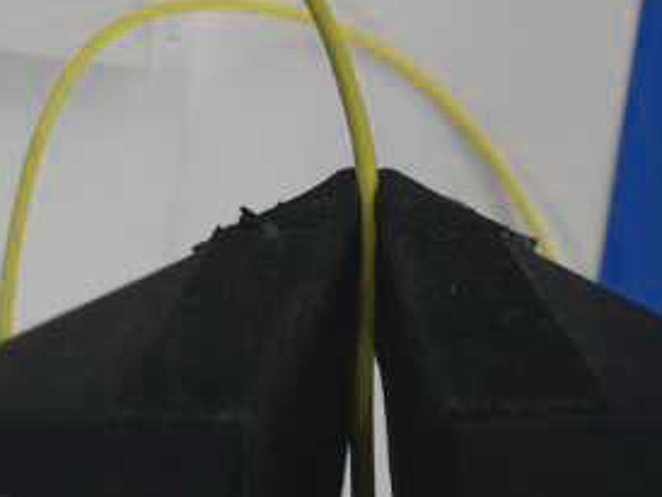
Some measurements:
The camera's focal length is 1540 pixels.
Are the camera and the surface at (201, 182) separated by more than 410 millimeters?
=> No
How far back from the lens is the surface at (639, 30), in millimeters?
=> 297 millimeters
Where along the depth axis is the surface at (612, 145), counting from the camera, in millimeters?
=> 303 millimeters
From the camera's point of view, is the surface at (122, 133) more than 400 millimeters away?
=> No
The surface at (489, 454) vs the surface at (184, 25): is the first one farther from the camera?
=> No
From this vantage point, how far off is the surface at (312, 174), in millimeters?
=> 301 millimeters
How far do you reckon the surface at (612, 145) is from the surface at (184, 25), in millimeters?
=> 87 millimeters
